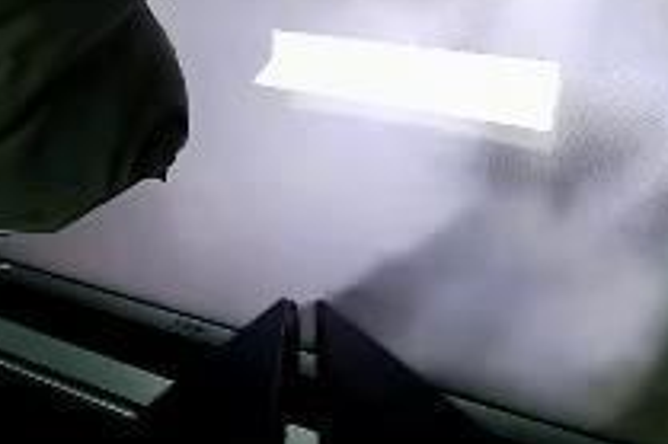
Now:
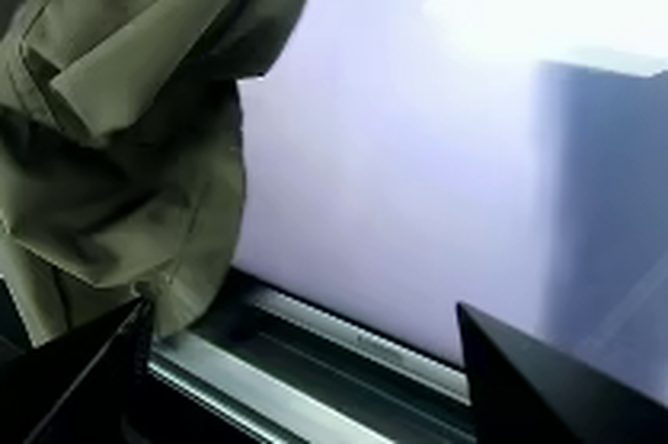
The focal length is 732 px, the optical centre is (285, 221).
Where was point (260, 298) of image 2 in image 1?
[98, 299]
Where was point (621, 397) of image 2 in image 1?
on the gripper
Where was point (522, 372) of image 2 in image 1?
on the gripper
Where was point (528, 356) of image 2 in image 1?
on the gripper
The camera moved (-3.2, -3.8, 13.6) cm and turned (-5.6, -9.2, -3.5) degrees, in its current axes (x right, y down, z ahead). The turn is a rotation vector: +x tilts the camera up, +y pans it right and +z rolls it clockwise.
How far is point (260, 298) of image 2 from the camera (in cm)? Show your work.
Match in image 1: (98, 299)
Lens distortion: small
Corrected for the turn = (98, 299) rotated by (5.6, 9.2, 3.5) degrees = (218, 218)
Shift in y = 218 − 298 = -80 px
Pixels from centre = 218 − 221 = -3 px
Depth = (focal length × move down − pixels from centre × move ahead) / shift = (732 × (-3.8) − (-3) × 13.6) / (-80) = (-2781.6 − (-40.8)) / (-80) = -2740.8 / (-80) = 34.3 cm
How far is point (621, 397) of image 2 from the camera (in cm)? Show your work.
Match in image 1: it moves with the camera, so can't triangulate
Depth ≈ 11.5 cm
